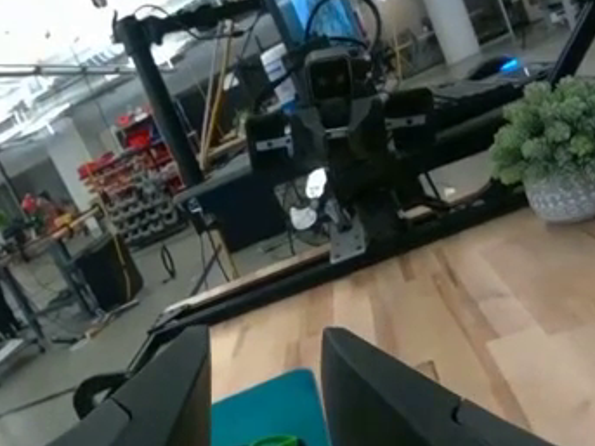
[request] Nearer to camera: the spot at pixel x=25, y=193, or the spot at pixel x=245, y=252?
[reply] the spot at pixel x=245, y=252
[request] How distant is the spot at pixel x=460, y=21 from the spot at pixel x=245, y=252?
[reply] 11.8 feet
[request] Check whether the spot at pixel x=89, y=276 lies at a greater depth than the spot at pixel x=25, y=94.
[reply] no
[request] Distance from the spot at pixel x=143, y=124 to the spot at pixel x=89, y=276?
[reply] 4.0 feet
